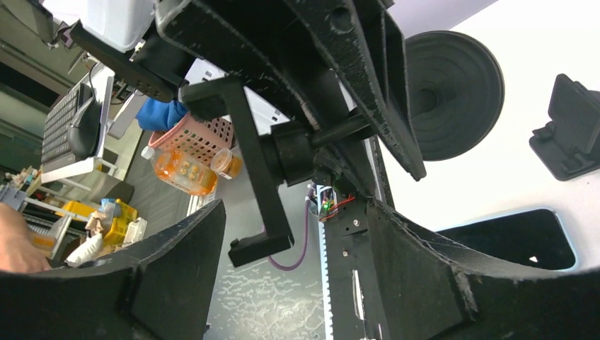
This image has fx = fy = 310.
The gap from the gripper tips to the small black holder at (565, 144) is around 15 inches.
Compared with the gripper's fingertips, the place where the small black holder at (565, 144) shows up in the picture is higher.
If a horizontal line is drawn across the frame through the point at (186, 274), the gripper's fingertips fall above it.
